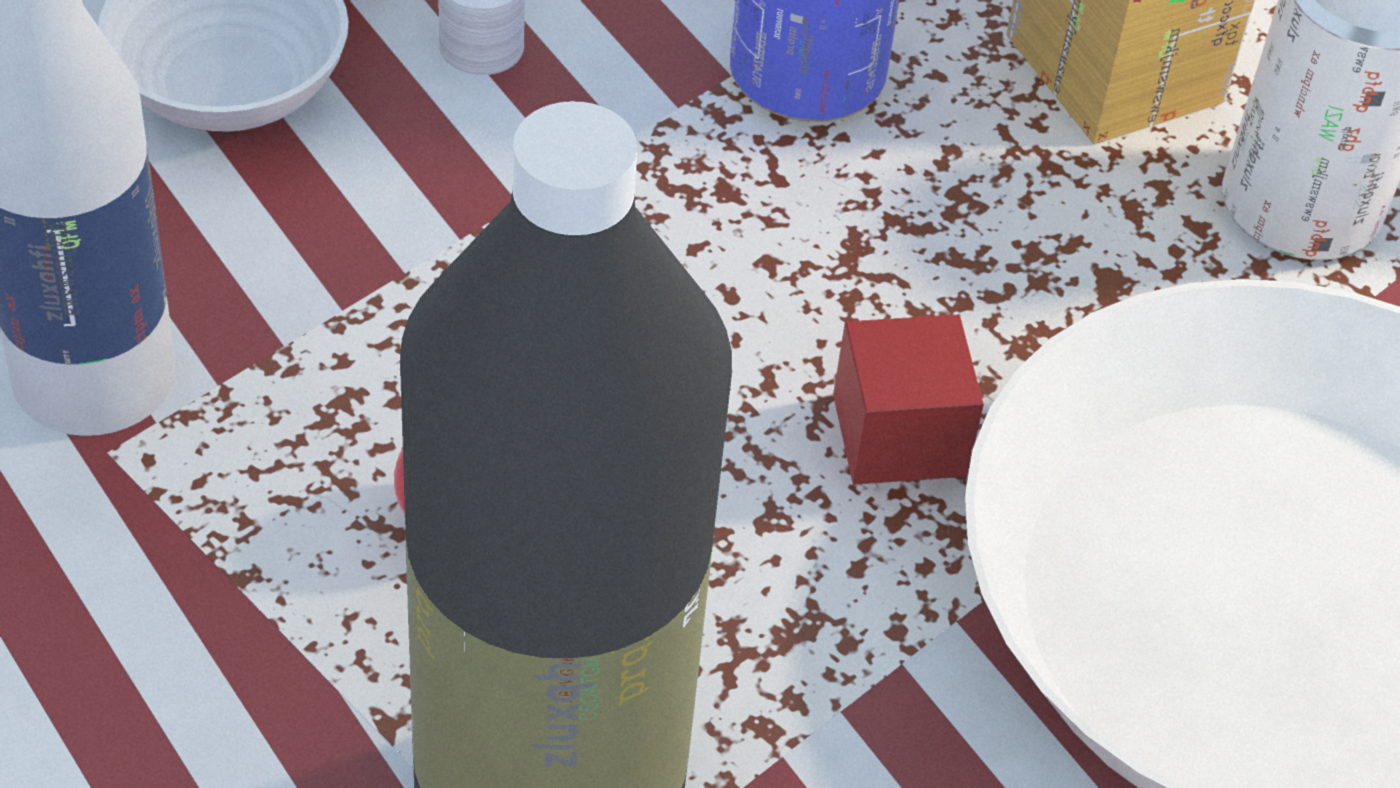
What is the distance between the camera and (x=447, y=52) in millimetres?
1109

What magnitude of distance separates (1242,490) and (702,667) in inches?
8.52

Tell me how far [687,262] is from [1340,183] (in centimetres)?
25.4

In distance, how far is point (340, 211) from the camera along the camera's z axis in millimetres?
1055

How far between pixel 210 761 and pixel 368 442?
14.4cm

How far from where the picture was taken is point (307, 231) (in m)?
1.047

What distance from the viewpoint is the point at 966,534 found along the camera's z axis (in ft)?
3.192

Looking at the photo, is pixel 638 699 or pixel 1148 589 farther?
pixel 1148 589

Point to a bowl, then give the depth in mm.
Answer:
[226,56], 1101 mm

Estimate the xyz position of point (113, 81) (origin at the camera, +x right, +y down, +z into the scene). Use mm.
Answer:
(-191, -102, 875)

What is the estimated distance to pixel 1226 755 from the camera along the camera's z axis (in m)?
0.914

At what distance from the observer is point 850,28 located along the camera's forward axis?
1.062 metres

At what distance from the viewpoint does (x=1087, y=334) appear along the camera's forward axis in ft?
3.224

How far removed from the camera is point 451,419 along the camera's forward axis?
0.685 metres

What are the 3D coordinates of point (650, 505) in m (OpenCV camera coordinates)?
(-0.013, 0.029, 0.699)

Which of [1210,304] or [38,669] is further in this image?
[1210,304]

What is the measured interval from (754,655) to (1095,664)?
11.9 centimetres

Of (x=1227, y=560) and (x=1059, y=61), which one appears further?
(x=1059, y=61)
